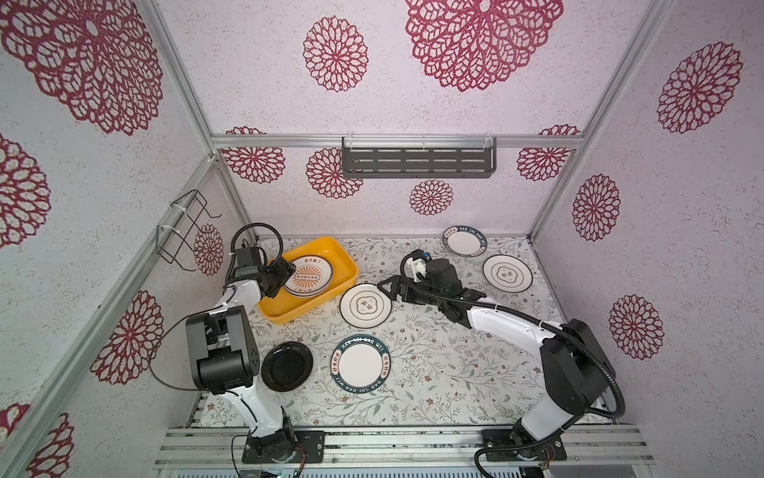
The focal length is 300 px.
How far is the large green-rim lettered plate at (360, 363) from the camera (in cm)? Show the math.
Physical size ≈ 17.5 cm
Opposite edges: (339, 384), (382, 342)
Size in the image = sqrt((382 - 339)^2 + (384 - 342)^2) = 60 px
Depth = focal length * physical size / size in the image = 300 * 17.5 / 60 = 87.5 cm
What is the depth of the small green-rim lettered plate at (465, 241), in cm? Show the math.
Physical size ≈ 19.4 cm
Opposite edges: (441, 241), (489, 241)
Size in the image = 489 - 441 = 48 px
Depth = focal length * physical size / size in the image = 300 * 19.4 / 48 = 121.2 cm
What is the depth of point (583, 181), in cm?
98.9
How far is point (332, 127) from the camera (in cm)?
93.7
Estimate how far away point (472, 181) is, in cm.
110.6
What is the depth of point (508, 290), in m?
1.055
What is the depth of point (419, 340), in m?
0.951
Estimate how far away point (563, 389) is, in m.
0.472
